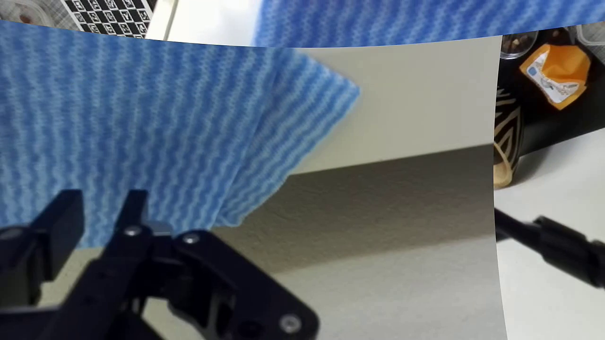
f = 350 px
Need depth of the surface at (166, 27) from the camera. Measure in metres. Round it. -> 0.22 metres
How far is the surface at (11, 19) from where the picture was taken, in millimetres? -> 620 millimetres
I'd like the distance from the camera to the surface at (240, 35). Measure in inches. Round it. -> 8 inches
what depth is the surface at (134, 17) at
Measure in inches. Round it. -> 21 inches
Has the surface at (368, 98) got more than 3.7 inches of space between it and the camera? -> Yes
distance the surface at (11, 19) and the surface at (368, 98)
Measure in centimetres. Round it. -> 75 centimetres
